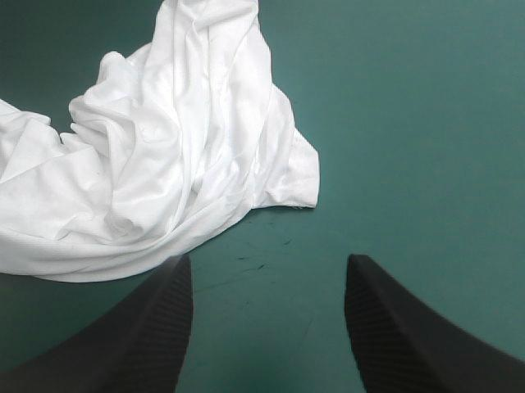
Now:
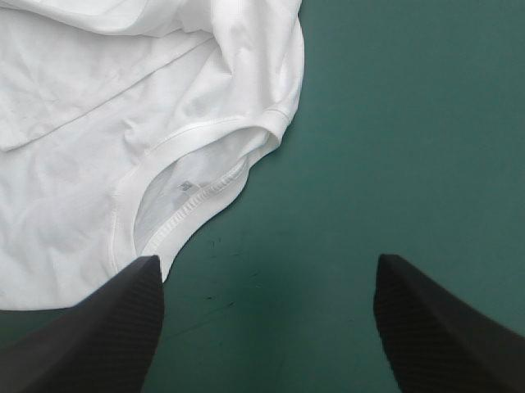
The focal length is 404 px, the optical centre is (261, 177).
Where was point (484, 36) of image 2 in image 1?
[506, 67]
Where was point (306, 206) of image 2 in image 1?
[338, 188]
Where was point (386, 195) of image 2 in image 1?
[415, 187]
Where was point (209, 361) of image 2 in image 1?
[233, 318]
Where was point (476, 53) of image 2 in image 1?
[498, 79]
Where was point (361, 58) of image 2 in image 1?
[395, 72]
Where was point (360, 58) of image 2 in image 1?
[394, 72]
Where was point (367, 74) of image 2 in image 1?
[400, 86]
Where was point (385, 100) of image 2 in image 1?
[416, 107]
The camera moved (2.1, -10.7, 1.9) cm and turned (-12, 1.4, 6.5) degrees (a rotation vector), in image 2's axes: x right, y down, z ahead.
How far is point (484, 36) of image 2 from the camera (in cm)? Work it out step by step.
In image 1: (506, 67)
Lens distortion: small
With the camera's turn undone = (506, 67) rotated by (12, -1.4, -6.5) degrees = (494, -58)
Shift in y = -58 - 36 = -94 px
Pixels from centre = -58 - 177 = -235 px
Depth = (focal length · move down - pixels from centre · move ahead) / shift = (404 · (-10.7) - (-235) · 1.9) / (-94) = (-4322.8 - (-446.5)) / (-94) = -3876.3 / (-94) = 41.2 cm
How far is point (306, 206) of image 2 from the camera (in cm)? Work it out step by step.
In image 1: (338, 188)
Lens distortion: small
With the camera's turn undone = (338, 188) rotated by (12, -1.4, -6.5) degrees = (325, 94)
Shift in y = 94 - 206 = -112 px
Pixels from centre = 94 - 177 = -83 px
Depth = (focal length · move down - pixels from centre · move ahead) / shift = (404 · (-10.7) - (-83) · 1.9) / (-112) = (-4322.8 - (-157.7)) / (-112) = -4165.1 / (-112) = 37.2 cm
